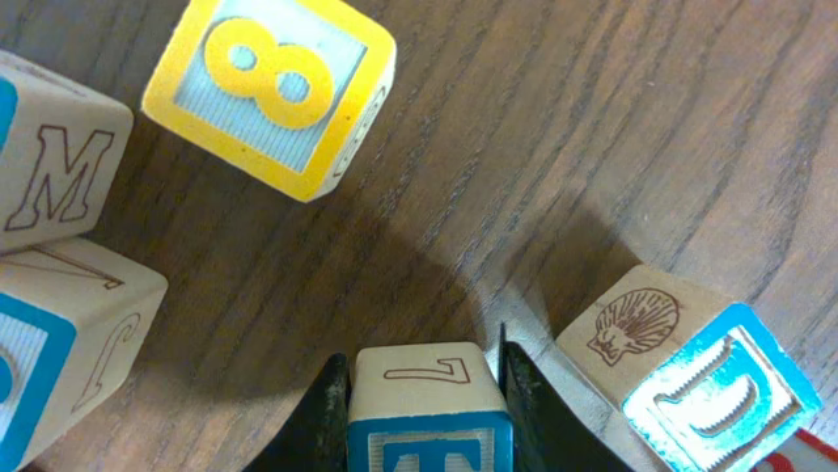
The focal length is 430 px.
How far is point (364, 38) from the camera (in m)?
0.066
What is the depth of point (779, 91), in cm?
10.3
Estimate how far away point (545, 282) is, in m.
0.105
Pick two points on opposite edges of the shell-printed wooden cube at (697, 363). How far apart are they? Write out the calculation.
Actual span ≈ 3.0 cm
Edges: (630, 424), (754, 313)
Apparent span = √((754 − 630)² + (424 − 313)²) = 166 px
